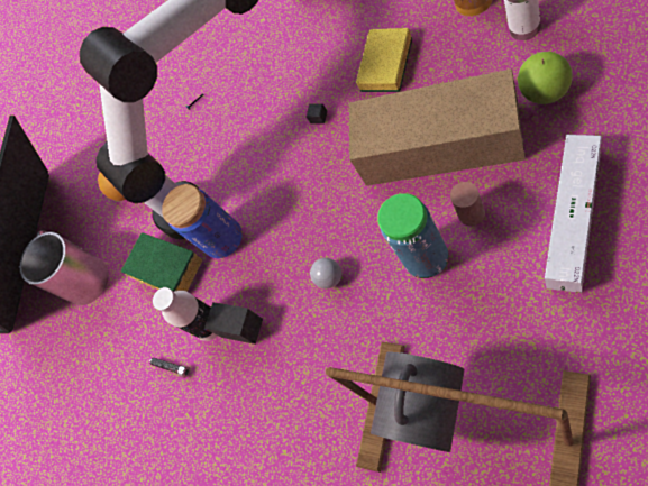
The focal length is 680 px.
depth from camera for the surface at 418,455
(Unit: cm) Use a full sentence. The surface at 418,455 has a depth from the camera of 83.7 centimetres.
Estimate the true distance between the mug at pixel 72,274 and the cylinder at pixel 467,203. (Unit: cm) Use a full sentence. The Euclidean distance from the mug at pixel 72,274 to the cylinder at pixel 467,203 measures 59.6 centimetres.
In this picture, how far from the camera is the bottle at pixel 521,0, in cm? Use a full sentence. Measured from the camera, the bottle at pixel 521,0 is 93.4 centimetres away.
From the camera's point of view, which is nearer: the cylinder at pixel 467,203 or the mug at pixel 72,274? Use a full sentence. Looking at the cylinder at pixel 467,203 and the mug at pixel 72,274, what sits nearer the lens is the cylinder.
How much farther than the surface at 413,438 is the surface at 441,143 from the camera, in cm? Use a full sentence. The camera's distance to the surface at 441,143 is greater than its distance to the surface at 413,438 by 18.8 centimetres.
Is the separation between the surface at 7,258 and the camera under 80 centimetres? No
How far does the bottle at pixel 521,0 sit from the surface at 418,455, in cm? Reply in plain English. Straight-line distance, the surface at 418,455 to the bottle at pixel 521,0: 61.3 centimetres.
